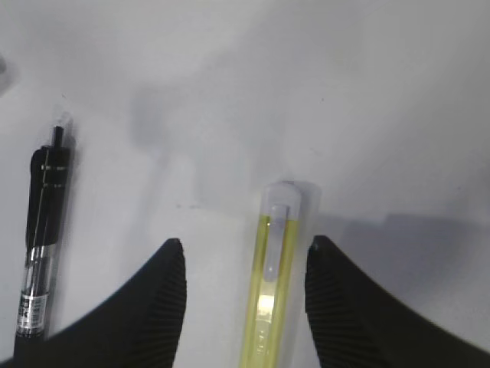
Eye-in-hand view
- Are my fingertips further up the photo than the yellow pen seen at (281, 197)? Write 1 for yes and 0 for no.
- 0
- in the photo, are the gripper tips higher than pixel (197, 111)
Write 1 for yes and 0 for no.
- 0
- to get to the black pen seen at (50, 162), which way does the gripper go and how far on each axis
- Left: 0.081 meters, then up: 0.009 meters, then forward: 0.050 meters
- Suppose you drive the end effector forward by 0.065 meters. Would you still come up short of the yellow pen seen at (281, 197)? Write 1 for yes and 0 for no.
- 0
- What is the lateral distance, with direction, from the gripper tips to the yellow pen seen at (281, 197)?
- Right: 0.016 meters
